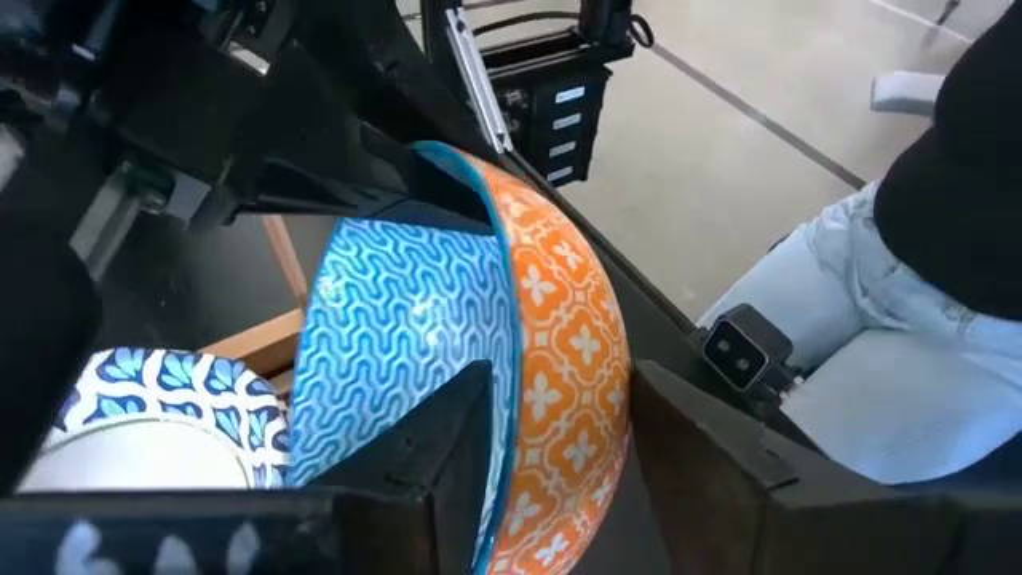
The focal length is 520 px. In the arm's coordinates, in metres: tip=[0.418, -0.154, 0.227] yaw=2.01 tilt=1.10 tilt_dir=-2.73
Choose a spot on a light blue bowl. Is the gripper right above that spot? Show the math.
Light blue bowl: pixel (412, 312)
Going straight down, the gripper lands at: (563, 383)
Gap right in the picture ≈ -0.040 m
Gap up in the picture ≈ 0.041 m
Picture right, in the arm's axes = (cos(yaw), sin(yaw)) = (cos(2.01), sin(2.01)) = (-0.425, 0.905)
Picture up, in the arm's axes = (-sin(yaw), cos(yaw)) = (-0.905, -0.425)
Move = gap right * picture right + gap up * picture up = -0.040 * (-0.425, 0.905) + 0.041 * (-0.905, -0.425) = (-0.020, -0.054) m
New position = tip + move = (0.418, -0.154) + (-0.020, -0.054) = (0.398, -0.208) m
Distance to move = sqrt((-0.020)^2 + (-0.054)^2) = 0.058 m
Lined up (within 0.02 m)? 0.058 >= 0.02, so no
